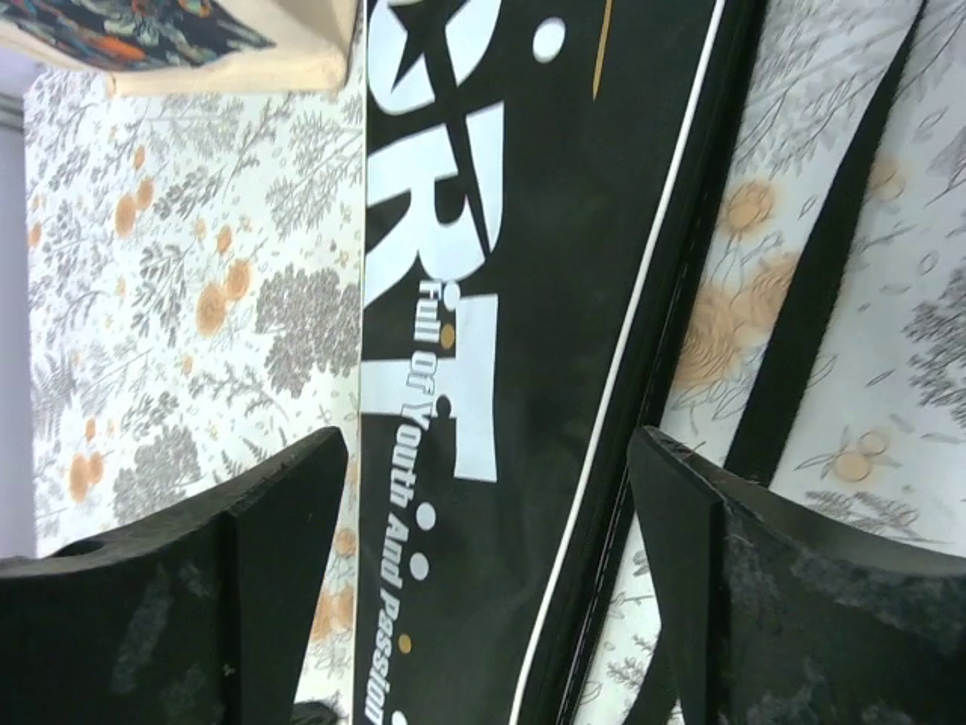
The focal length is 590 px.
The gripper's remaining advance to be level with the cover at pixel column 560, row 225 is 12.3 centimeters.
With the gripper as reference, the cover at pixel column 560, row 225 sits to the right.
